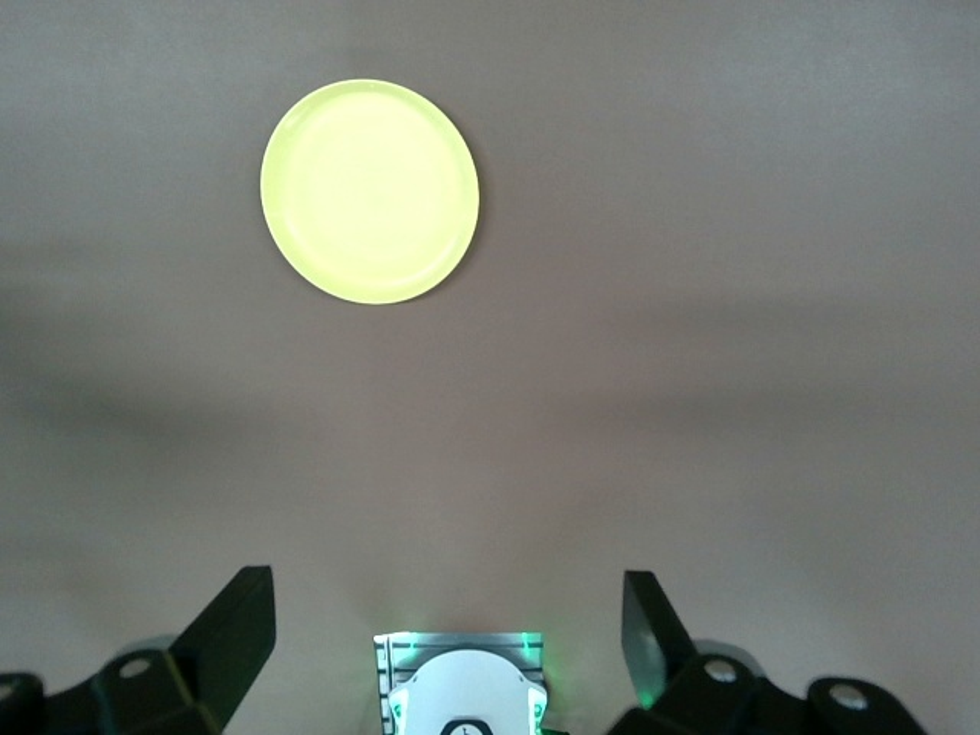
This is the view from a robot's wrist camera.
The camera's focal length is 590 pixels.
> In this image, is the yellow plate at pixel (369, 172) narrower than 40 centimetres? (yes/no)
yes
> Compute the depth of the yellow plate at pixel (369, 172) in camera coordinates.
roughly 0.507 metres
